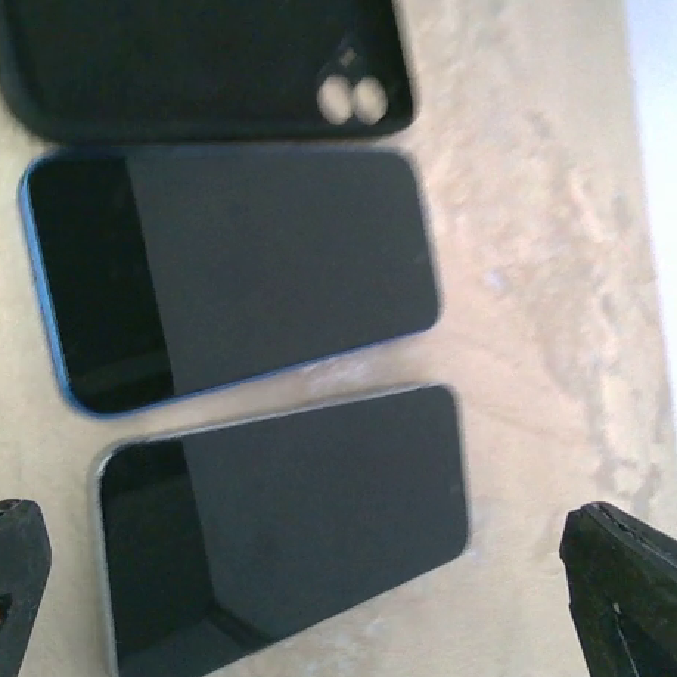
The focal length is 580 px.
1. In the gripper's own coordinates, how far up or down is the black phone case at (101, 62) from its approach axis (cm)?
up: 6.9
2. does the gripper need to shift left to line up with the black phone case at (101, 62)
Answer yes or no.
Yes.
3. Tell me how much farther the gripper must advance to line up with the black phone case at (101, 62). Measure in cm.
10.1
